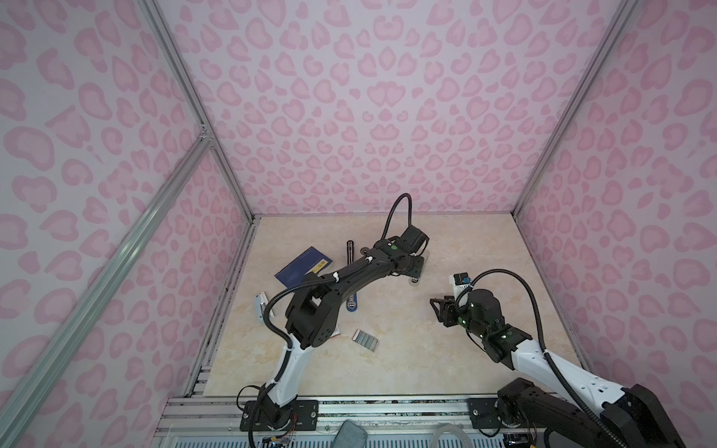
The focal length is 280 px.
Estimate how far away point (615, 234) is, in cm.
79.6
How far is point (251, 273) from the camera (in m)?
1.04
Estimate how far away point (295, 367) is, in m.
0.59
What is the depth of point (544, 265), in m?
1.11
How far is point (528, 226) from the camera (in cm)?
120.7
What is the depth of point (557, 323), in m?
0.93
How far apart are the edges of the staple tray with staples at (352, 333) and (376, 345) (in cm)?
8.3
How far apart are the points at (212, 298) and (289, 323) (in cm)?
57.8
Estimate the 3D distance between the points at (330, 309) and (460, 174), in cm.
83.2
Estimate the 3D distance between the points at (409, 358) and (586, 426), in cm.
44.1
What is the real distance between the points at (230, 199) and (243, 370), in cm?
64.8
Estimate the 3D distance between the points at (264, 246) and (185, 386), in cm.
52.1
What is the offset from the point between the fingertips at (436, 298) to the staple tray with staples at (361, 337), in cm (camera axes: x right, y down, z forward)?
-23.2, 12.8, 2.4
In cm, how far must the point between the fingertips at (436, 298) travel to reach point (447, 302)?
9.0
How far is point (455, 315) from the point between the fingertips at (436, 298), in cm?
11.1
